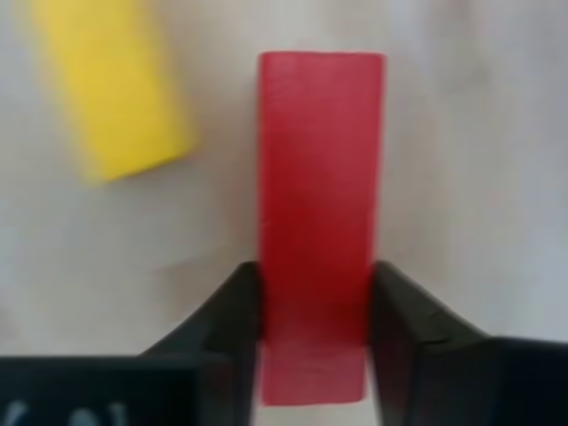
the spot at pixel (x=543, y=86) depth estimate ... 12.8 cm
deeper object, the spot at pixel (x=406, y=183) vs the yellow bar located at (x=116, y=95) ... the spot at pixel (x=406, y=183)
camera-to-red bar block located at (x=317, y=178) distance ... 8.5 cm
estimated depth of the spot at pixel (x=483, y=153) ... 12.8 cm
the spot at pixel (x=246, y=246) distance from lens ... 12.0 cm
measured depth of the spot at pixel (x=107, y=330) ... 11.6 cm
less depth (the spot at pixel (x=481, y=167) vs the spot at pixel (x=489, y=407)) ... the spot at pixel (x=489, y=407)
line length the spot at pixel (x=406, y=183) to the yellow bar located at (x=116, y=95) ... 8.9 cm
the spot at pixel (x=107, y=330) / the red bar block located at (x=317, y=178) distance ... 8.2 cm
